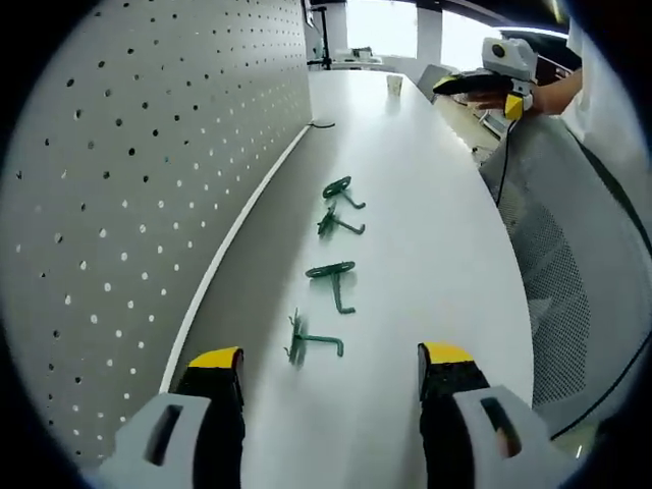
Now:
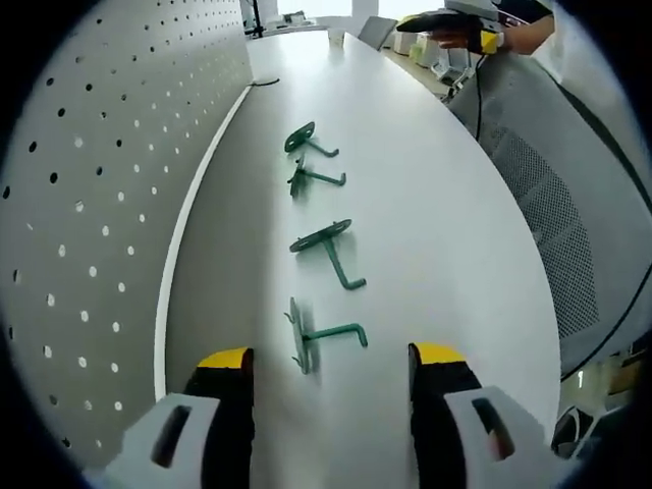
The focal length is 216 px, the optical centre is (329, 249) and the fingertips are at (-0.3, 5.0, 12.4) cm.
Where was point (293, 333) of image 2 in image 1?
[291, 333]
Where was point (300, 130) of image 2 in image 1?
[337, 182]
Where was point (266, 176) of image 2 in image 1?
[303, 213]
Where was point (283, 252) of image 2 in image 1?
[301, 276]
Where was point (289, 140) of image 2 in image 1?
[328, 188]
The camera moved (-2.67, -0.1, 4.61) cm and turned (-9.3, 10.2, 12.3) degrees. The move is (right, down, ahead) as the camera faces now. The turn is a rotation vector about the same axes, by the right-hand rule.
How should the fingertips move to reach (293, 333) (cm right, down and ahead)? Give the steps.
Match in image 1: (291, 333)
Lens distortion: too large to triangulate
Depth by eye ≈ 12.5 cm
Right of the camera ≈ -2.2 cm
Down from the camera ≈ 5.2 cm
From the fingertips = (right, down, depth) − fingertips = (-2.2, 5.2, 12.5) − (-0.3, 5.0, 12.4) = (-1.9, 0.2, 0.1) cm
Between the fingers? yes
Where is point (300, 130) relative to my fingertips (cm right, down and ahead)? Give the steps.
Match in image 1: (337, 182)
Lens distortion: too large to triangulate
Depth by eye ≈ 18.8 cm
Right of the camera ≈ -2.9 cm
Down from the camera ≈ -11.6 cm
From the fingertips = (right, down, depth) − fingertips = (-2.9, -11.6, 18.8) − (-0.3, 5.0, 12.4) = (-2.6, -16.6, 6.4) cm
Between the fingers? no
